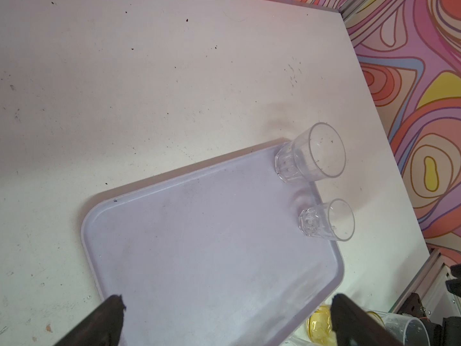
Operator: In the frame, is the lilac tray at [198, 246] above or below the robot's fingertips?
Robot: Above.
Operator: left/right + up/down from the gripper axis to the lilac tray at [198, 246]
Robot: Left: 3.7 centimetres and down: 11.7 centimetres.
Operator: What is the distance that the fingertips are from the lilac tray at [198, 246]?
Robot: Approx. 21.1 centimetres.
